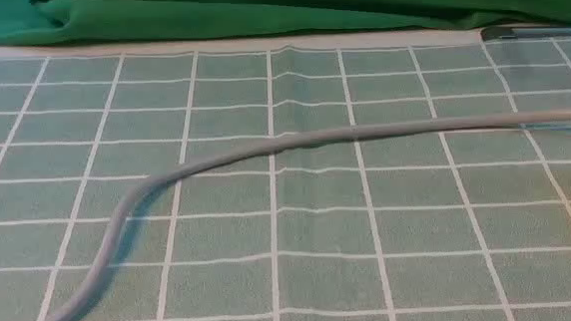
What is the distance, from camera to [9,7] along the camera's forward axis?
675 mm

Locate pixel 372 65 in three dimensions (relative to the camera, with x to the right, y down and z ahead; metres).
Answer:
(0.056, -0.061, 0.577)

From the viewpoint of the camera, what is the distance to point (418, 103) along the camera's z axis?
0.528 meters

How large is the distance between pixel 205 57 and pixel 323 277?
0.818 feet

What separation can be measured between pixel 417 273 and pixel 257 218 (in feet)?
0.281

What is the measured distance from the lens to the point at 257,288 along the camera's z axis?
383mm

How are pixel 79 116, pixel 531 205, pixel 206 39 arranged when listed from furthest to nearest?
pixel 206 39, pixel 79 116, pixel 531 205

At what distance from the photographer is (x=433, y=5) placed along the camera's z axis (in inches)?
24.82

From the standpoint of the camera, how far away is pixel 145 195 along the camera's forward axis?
0.452m

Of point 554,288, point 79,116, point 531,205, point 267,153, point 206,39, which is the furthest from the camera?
point 206,39

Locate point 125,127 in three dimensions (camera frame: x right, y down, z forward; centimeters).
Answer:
(-9.0, -1.9, 51.7)

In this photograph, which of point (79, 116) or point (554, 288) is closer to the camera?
point (554, 288)

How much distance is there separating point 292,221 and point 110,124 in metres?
0.148

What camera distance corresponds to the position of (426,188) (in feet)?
1.467

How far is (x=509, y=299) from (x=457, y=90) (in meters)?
0.200

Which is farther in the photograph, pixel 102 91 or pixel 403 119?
pixel 102 91

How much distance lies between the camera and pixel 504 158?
46.9 centimetres

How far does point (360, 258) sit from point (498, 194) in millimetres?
86

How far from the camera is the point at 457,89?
1.775 feet

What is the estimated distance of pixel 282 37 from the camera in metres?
0.623

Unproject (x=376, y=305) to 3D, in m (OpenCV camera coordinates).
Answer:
(0.038, 0.060, 0.370)

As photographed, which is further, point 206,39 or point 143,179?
point 206,39

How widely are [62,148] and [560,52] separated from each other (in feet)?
1.036
